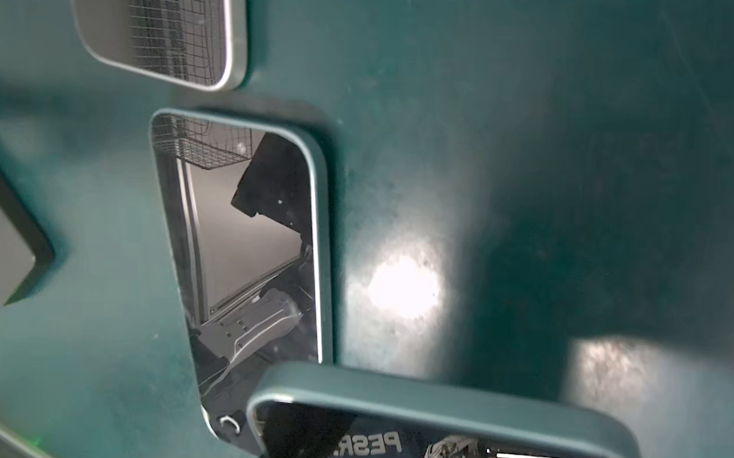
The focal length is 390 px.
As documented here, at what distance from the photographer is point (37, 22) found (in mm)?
185

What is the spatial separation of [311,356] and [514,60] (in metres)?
0.119

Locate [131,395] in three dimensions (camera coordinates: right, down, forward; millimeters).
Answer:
(-130, 90, 247)

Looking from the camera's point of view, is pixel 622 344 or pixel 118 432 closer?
pixel 622 344

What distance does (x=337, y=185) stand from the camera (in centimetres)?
13.4

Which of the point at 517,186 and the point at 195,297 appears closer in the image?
the point at 517,186

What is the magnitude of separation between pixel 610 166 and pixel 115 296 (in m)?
0.233

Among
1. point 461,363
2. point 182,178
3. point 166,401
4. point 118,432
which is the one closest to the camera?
point 461,363

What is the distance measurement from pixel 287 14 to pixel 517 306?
10.9cm

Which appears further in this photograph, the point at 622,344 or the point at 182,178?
the point at 182,178

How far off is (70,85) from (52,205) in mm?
65

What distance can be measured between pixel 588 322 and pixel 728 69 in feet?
0.223

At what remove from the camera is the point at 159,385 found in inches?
9.02

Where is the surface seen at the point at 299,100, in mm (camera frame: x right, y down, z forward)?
(-20, -39, 133)

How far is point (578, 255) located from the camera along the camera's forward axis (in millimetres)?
100

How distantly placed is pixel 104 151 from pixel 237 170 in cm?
8.2

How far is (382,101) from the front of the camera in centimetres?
11.8

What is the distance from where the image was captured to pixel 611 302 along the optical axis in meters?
0.099

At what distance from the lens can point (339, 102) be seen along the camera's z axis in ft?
0.412

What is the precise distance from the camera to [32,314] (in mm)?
271

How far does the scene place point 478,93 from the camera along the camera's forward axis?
0.337 feet

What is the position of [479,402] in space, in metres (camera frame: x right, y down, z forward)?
(0.018, 0.026, 0.059)

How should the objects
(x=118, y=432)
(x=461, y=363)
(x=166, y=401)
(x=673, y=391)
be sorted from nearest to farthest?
(x=673, y=391) → (x=461, y=363) → (x=166, y=401) → (x=118, y=432)
